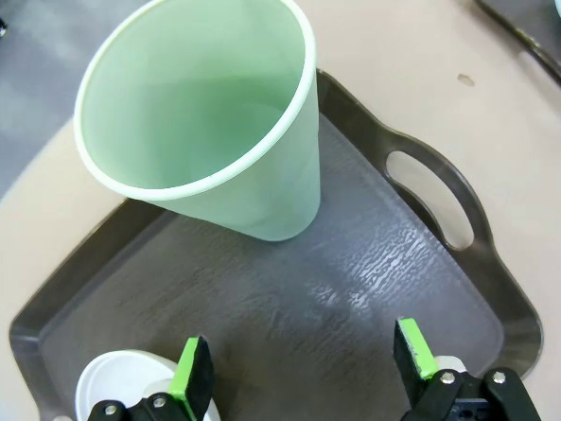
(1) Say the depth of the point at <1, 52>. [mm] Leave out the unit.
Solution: 1422
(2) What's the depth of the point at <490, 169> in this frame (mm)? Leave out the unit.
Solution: 245
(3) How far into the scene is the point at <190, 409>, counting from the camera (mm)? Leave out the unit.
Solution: 91
